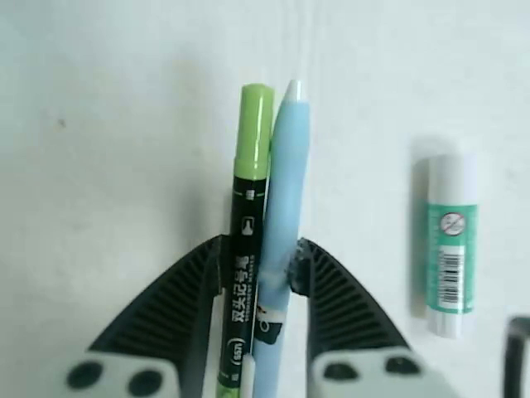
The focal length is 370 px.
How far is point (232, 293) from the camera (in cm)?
13.5
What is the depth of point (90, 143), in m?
0.174
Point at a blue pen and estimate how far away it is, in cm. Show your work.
Location: (290, 148)
Opposite edges: (263, 237), (296, 241)
Size in pixels = sqrt((296 - 263)^2 + (241 - 237)^2) = 33 px
Physical size: about 1.2 cm
Depth = focal length * physical size / size in pixels = 370 * 1.2 / 33 = 13.5 cm
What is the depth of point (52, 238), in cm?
18.0
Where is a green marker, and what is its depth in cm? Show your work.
Location: (251, 165)
Opposite edges: (230, 240), (261, 242)
Size in pixels = sqrt((261 - 230)^2 + (242 - 240)^2) = 31 px
Physical size: about 1.1 cm
Depth = focal length * physical size / size in pixels = 370 * 1.1 / 31 = 13.1 cm
